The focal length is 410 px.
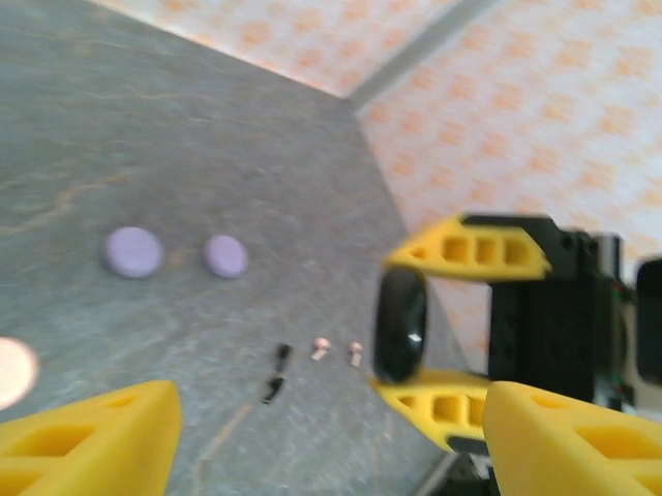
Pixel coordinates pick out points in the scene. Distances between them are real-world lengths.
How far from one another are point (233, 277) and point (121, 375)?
0.163 metres

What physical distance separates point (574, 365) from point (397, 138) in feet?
2.676

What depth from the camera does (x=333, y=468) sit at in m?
0.455

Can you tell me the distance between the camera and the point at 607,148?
0.691 meters

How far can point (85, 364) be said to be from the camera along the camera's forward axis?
0.320 metres

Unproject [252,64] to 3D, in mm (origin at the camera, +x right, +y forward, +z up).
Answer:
(-126, 699, 318)

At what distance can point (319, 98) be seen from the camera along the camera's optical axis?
0.828 m

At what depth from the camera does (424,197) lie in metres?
0.896

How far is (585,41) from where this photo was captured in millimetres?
698

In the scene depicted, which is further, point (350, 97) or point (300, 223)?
point (350, 97)

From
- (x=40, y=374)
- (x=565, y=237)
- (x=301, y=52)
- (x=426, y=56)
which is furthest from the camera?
(x=426, y=56)

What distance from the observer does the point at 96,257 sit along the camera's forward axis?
14.29 inches

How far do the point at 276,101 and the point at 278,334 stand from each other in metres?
0.420

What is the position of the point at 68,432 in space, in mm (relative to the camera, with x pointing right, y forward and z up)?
(-44, 69, -31)

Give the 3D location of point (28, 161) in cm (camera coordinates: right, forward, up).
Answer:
(-26.2, 35.5, 7.7)

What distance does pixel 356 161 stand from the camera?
829 millimetres

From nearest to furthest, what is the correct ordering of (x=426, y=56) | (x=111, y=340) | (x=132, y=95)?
(x=111, y=340) < (x=132, y=95) < (x=426, y=56)

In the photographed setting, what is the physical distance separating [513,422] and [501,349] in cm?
13.4

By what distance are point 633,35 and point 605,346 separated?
74.4 cm

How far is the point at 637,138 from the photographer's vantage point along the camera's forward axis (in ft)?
2.185

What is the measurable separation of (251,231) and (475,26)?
643mm

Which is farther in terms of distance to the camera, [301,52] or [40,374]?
[301,52]

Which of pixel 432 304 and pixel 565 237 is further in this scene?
pixel 432 304
